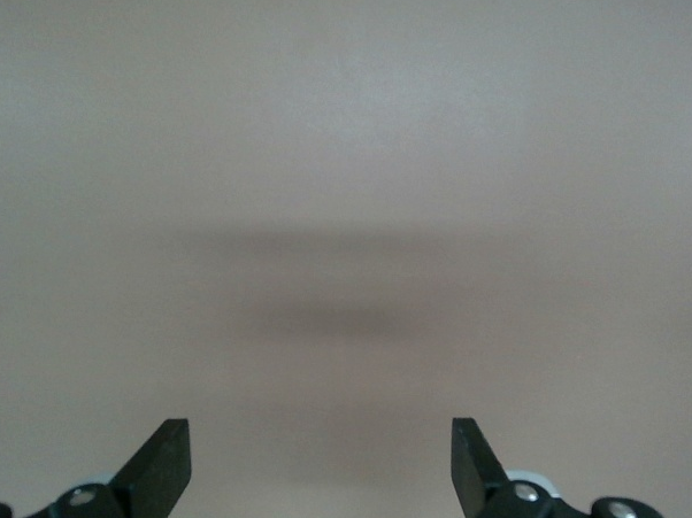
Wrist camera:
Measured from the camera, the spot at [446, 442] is 55 cm away.
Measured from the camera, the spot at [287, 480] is 57 cm away.
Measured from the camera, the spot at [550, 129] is 47 cm away.
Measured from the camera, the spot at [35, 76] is 47 cm away.
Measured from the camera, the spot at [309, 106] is 47 cm away.
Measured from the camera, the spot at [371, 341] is 52 cm away.
